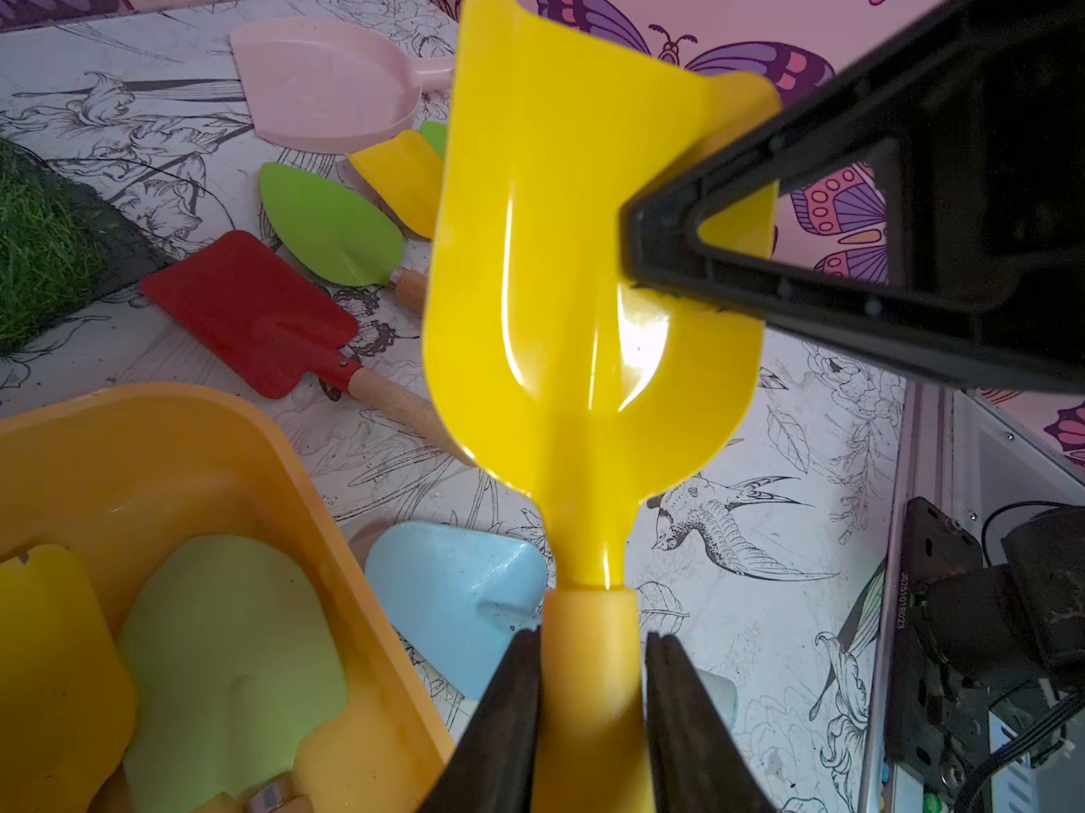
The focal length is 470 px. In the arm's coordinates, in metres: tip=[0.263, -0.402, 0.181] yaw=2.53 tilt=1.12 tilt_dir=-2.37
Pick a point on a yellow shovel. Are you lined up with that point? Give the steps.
Yellow shovel: pixel (589, 274)
Spot straight below the gripper: (477, 710)
Error right in the image ≈ -0.018 m (measured parallel to the ground, though from here the point appears right of the landing spot)
Error up in the image ≈ 0.058 m
Image right, in the arm's axes = (cos(yaw), sin(yaw)) = (cos(2.53), sin(2.53)) = (-0.819, 0.574)
Image up, in the arm's axes = (-sin(yaw), cos(yaw)) = (-0.574, -0.819)
Move = error right × image right + error up × image up = -0.018 × (-0.819, 0.574) + 0.058 × (-0.574, -0.819) = (-0.019, -0.058) m
Goal = tip + move = (0.263, -0.402) + (-0.019, -0.058) = (0.244, -0.460) m
Distance to move = √((-0.019)² + (-0.058)²) = 0.061 m
Lined up (within 0.02 m)? 0.061 ≥ 0.02, so no
